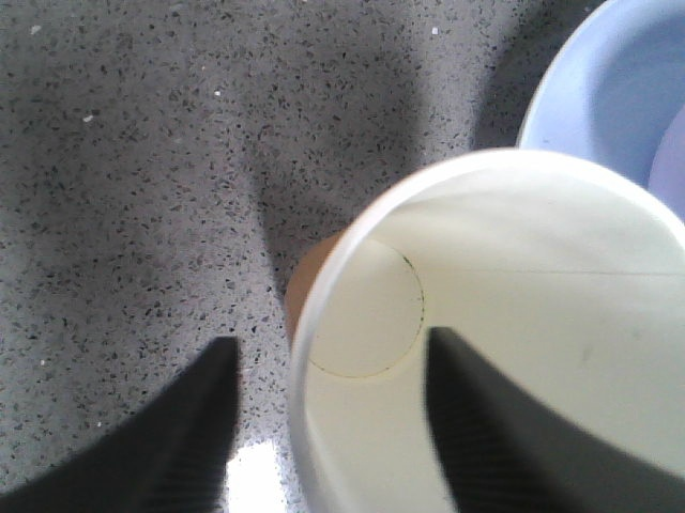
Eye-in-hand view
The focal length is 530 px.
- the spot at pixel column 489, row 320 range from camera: 16.6 cm.
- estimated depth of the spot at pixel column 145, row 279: 20.9 cm.
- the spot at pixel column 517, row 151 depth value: 9.8 cm.
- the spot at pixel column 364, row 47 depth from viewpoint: 22.8 cm.
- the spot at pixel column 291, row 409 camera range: 9.2 cm.
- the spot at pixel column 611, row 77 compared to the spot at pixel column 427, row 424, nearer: The spot at pixel column 427, row 424.
